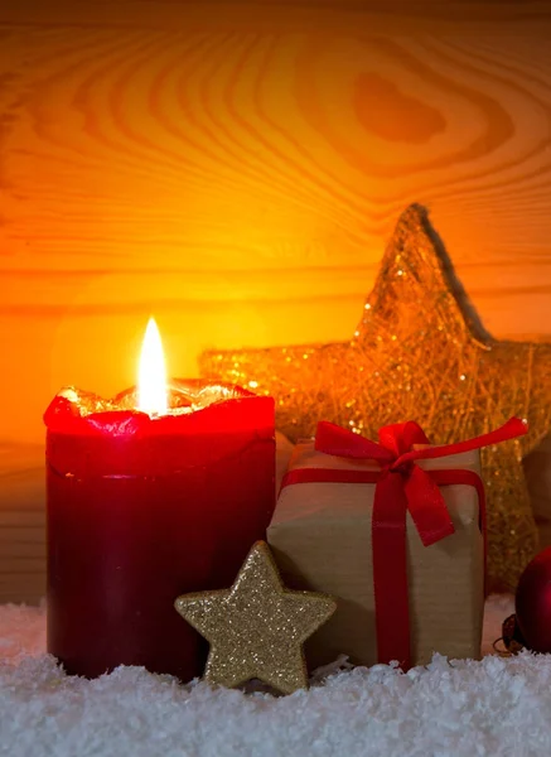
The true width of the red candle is 6.5 centimetres.
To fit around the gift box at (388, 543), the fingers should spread 6.9 centimetres.
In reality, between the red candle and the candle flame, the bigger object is the red candle.
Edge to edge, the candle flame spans 0.9 centimetres.
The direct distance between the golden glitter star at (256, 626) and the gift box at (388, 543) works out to 4.6 centimetres.
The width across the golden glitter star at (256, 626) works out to 4.1 centimetres.
